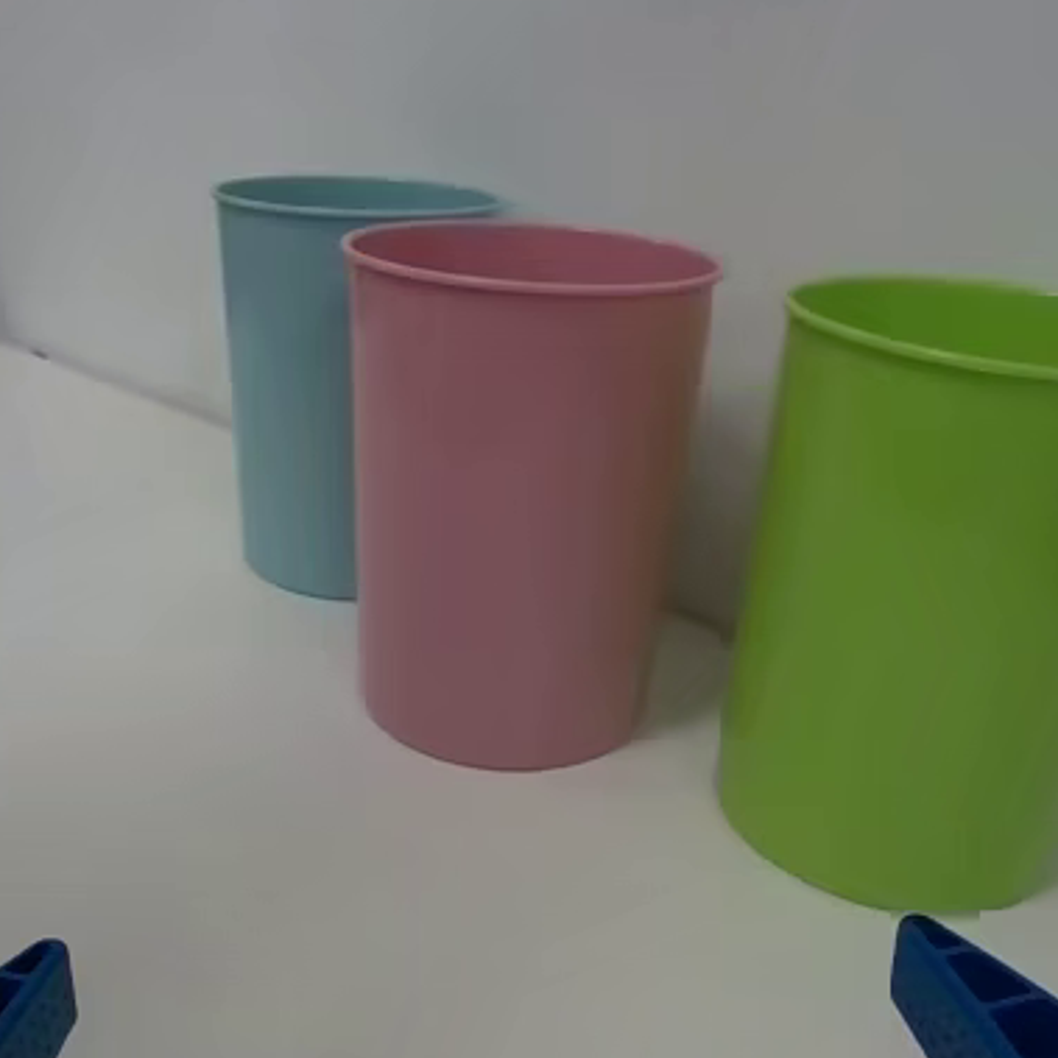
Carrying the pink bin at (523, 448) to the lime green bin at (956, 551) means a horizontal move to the right in the frame.
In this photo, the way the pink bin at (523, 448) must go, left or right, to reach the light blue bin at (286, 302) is left.
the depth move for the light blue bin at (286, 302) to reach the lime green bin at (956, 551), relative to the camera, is closer
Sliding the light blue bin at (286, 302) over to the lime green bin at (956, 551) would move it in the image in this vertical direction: down.
